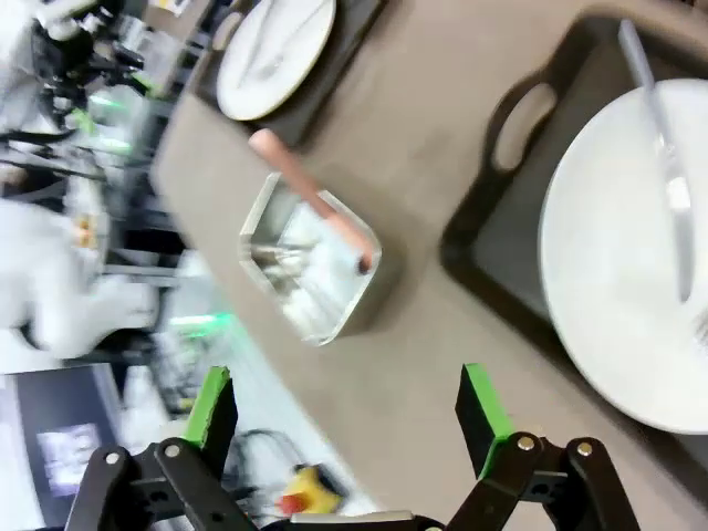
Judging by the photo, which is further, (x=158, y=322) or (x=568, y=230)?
(x=158, y=322)

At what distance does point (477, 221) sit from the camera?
0.331 m

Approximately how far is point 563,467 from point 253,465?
802 mm

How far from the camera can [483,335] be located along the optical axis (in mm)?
329

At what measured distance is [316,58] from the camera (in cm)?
47.3

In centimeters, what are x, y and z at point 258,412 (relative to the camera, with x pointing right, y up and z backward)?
(-19.2, -27.9, -75.5)

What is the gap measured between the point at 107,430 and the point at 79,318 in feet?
1.640

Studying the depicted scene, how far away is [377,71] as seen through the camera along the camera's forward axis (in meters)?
0.426

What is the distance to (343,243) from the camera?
439mm

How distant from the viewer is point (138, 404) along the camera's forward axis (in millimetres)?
1066

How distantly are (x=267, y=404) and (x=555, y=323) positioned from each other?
0.608m

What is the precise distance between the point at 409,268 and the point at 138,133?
150.4 centimetres

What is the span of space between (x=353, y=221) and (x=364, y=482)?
277 millimetres

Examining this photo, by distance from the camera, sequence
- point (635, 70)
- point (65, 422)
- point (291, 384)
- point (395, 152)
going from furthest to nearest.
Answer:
point (65, 422) → point (291, 384) → point (395, 152) → point (635, 70)

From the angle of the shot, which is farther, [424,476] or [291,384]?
[291,384]

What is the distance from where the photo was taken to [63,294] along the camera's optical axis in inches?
24.21

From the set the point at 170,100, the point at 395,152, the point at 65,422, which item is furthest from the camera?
the point at 170,100

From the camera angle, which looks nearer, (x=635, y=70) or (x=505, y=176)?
(x=635, y=70)

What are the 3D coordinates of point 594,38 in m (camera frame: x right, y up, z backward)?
(0.207, 0.201, -0.260)

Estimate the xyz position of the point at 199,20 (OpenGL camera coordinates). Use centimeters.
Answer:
(-59.2, 96.2, -124.6)

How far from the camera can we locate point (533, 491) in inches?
3.55

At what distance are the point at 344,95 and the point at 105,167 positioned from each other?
1.665 metres

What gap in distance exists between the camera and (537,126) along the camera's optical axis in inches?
12.09
